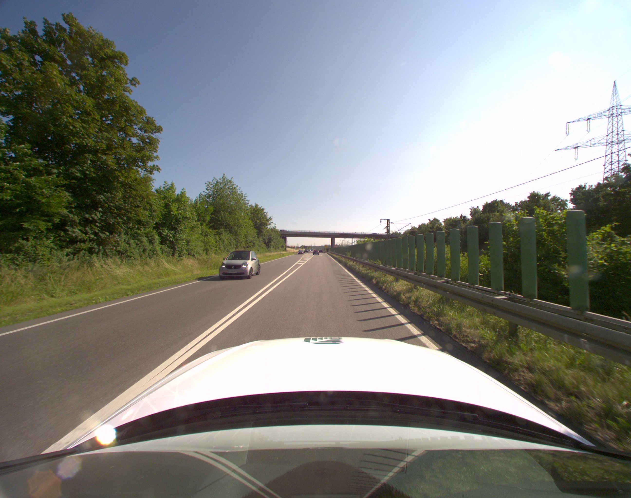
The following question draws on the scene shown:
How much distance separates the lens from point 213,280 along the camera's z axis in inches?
481

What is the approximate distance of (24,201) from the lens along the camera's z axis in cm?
892

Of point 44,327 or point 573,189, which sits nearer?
point 44,327

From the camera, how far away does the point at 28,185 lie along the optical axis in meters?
9.03

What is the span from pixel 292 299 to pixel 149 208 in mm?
12700

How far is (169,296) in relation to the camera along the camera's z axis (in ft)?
27.1

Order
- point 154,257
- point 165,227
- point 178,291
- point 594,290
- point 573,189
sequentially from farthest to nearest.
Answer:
point 573,189
point 165,227
point 154,257
point 178,291
point 594,290

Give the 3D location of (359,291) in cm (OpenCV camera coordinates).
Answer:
(145, 159, 869)

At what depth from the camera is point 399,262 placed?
9546 millimetres

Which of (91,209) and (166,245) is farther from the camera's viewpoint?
(166,245)

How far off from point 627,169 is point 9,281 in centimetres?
4778

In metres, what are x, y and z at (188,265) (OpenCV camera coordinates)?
(-9.97, 1.31, 17.88)

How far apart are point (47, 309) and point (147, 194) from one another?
8014mm

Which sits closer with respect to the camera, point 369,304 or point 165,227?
point 369,304

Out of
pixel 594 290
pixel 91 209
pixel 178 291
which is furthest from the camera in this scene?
pixel 91 209

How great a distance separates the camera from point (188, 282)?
463 inches

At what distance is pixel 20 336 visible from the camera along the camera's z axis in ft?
14.7

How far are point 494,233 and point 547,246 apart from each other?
40.7 meters

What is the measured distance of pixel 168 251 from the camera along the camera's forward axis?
16.5 m

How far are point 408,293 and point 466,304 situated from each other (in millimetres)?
3078

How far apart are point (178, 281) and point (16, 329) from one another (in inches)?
311

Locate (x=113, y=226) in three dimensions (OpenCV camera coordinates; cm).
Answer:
(-1034, -106, 1184)

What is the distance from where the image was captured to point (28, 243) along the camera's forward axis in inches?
343
